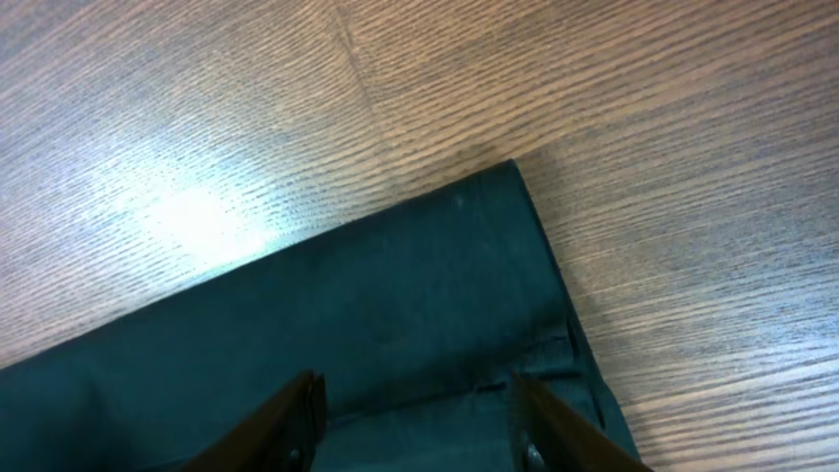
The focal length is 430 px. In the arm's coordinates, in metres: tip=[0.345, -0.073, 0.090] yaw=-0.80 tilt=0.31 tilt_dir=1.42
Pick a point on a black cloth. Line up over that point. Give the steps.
Black cloth: pixel (412, 303)
Going straight down, the gripper lands at: (458, 273)
Offset right in the image ≈ -0.022 m
Offset up in the image ≈ -0.017 m
Image right, in the arm's axes = (cos(yaw), sin(yaw)) = (cos(-0.80), sin(-0.80)) = (0.697, -0.717)
Image up, in the arm's axes = (-sin(yaw), cos(yaw)) = (0.717, 0.697)
Move = offset right × image right + offset up × image up = -0.022 × (0.697, -0.717) + (-0.017) × (0.717, 0.697) = (-0.028, 0.004) m
Goal = tip + move = (0.345, -0.073) + (-0.028, 0.004) = (0.317, -0.069) m
Length of the move = √((-0.028)² + 0.004²) = 0.028 m
Lined up before the move (within 0.02 m)? 0.028 ≥ 0.02, so no
